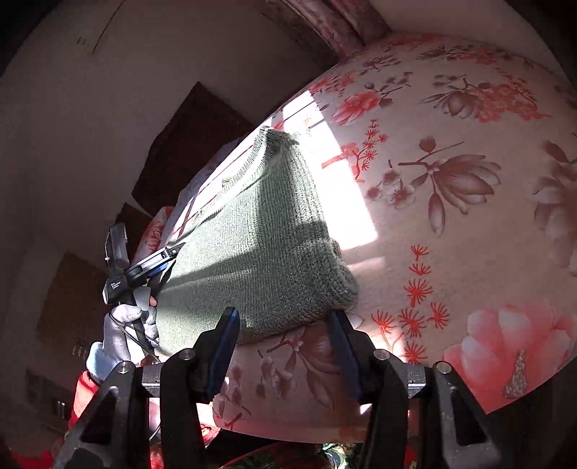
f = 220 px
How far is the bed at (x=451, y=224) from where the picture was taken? Around 9.5cm.
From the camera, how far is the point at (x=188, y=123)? Around 150.5cm.
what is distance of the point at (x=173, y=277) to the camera Around 31.9cm.
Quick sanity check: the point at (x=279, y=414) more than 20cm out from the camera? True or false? False.
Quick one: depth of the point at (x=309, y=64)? Around 118.3cm.
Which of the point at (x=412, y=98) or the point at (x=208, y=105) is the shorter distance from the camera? The point at (x=412, y=98).
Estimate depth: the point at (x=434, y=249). Around 9.8cm.
